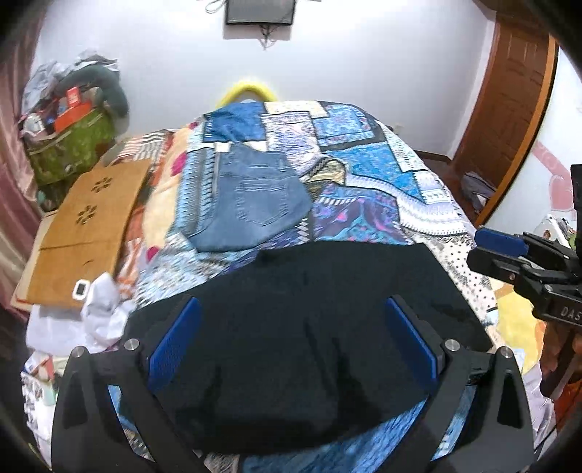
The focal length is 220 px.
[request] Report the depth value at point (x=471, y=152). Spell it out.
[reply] One hundred sixty-four centimetres.
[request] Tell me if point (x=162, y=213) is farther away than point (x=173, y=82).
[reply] Nope.
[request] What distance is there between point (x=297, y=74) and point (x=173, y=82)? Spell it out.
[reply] Eighty-two centimetres.
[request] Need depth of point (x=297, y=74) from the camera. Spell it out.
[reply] One hundred twenty-one centimetres.
